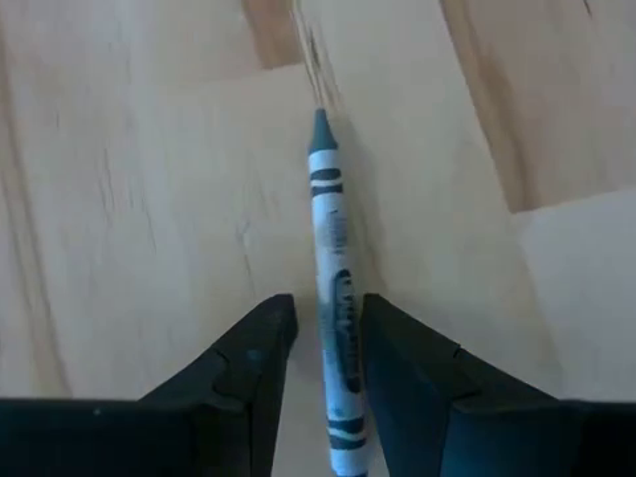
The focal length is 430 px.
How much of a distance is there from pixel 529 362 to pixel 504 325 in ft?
0.034

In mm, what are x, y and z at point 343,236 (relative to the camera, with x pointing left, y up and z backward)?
(-6, 0, -100)

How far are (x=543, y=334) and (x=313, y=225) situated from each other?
6.2 cm

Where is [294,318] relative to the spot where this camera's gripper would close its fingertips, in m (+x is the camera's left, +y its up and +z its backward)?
(0.007, 0.002, 0.012)

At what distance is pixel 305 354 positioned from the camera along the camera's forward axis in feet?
0.334

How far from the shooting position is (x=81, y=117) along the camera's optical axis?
105 millimetres

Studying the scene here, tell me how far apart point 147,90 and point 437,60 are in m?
0.077

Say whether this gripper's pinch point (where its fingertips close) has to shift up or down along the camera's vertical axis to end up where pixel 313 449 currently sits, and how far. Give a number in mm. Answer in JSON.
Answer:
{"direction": "down", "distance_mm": 29}

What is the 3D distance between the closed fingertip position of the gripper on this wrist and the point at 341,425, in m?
0.027

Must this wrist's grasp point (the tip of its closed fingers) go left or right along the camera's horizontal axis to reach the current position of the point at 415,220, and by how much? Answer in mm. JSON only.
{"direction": "right", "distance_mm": 22}

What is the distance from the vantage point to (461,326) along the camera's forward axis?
4.19 inches

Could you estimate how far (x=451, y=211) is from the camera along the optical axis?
0.111 meters

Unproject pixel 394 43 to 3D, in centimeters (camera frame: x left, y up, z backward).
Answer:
(-2.0, 5.2, -11.6)

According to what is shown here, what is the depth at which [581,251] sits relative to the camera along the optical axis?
11.2 centimetres

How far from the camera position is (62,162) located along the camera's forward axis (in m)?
0.103

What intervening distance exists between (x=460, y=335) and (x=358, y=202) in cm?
4.1

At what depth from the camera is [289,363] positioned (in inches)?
3.98

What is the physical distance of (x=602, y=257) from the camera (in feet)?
0.369

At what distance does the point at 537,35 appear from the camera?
120mm

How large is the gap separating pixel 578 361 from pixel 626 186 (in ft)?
0.154

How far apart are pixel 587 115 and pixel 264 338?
0.340ft

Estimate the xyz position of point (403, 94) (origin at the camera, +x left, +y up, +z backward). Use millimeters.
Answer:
(-22, 38, -114)
